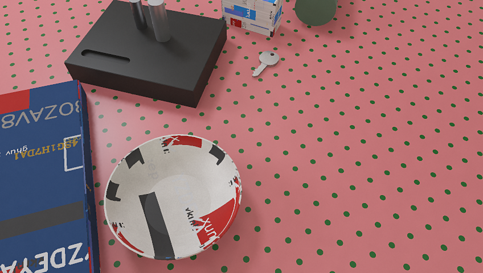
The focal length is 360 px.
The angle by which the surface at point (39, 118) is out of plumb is 90 deg.
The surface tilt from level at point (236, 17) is 90 deg.
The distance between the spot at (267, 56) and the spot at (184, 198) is 0.167 metres.
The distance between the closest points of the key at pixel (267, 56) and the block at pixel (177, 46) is 0.038 metres.
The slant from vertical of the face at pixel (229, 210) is 45 deg.
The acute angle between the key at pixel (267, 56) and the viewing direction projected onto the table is 33 deg.
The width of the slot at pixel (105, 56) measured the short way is 0.009 metres.
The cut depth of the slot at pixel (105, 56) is 0.003 metres.
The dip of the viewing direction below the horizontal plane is 56 deg.
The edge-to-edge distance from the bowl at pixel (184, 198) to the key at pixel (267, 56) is 0.098 metres.
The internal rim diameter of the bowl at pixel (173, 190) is 0.092 metres.
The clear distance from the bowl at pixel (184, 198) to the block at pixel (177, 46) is 0.046 metres.
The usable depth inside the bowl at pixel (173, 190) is 0.023 metres.
